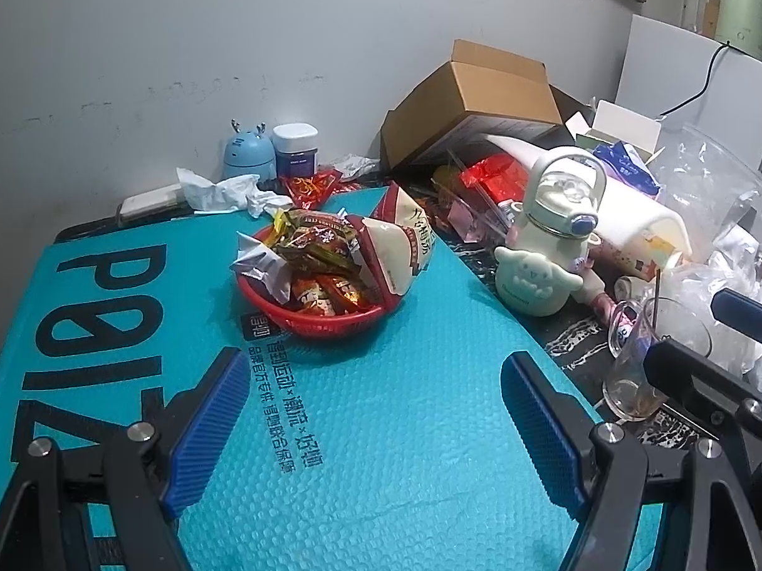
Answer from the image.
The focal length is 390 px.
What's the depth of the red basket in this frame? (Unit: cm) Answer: about 33 cm
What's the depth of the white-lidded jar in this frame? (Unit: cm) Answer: about 58 cm
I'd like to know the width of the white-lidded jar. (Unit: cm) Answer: about 7 cm
